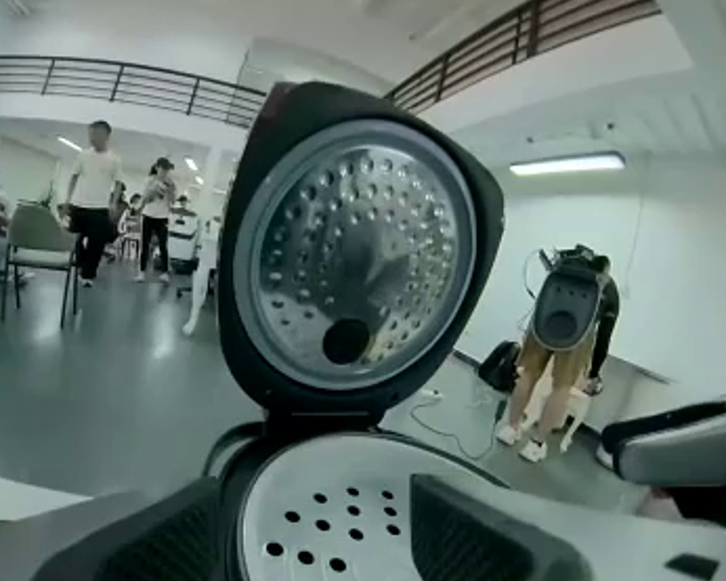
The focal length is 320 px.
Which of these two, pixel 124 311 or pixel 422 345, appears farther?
pixel 124 311

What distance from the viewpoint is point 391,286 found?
285 mm

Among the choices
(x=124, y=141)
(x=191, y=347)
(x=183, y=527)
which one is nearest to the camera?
(x=183, y=527)

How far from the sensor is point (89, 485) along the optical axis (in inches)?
27.98

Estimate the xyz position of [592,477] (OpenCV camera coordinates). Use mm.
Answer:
(1602, 1193, 1715)

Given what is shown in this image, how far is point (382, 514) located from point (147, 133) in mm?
6066

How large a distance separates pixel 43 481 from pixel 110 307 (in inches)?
79.48

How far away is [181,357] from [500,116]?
320.3 centimetres

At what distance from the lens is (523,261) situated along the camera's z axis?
342.4 cm

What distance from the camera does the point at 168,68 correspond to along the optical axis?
4.21 meters

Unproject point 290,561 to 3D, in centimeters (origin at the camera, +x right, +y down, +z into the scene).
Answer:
(-4.1, 17.2, 15.4)

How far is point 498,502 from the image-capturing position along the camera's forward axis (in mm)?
61

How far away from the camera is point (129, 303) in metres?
2.45

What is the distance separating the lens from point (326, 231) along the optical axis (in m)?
0.24

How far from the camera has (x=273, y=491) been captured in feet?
0.61

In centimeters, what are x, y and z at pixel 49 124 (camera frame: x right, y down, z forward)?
(-496.3, -296.6, 344.5)

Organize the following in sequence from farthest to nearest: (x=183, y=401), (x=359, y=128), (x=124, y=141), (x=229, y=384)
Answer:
(x=124, y=141) > (x=229, y=384) > (x=183, y=401) > (x=359, y=128)

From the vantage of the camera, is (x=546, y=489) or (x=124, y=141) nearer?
(x=546, y=489)

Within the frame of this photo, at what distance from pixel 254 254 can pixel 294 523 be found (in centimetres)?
19.8

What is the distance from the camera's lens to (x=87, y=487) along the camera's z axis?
27.58 inches

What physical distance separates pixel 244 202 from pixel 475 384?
10.779ft

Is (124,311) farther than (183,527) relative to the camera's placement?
Yes

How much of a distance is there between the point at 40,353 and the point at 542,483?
301.0 cm
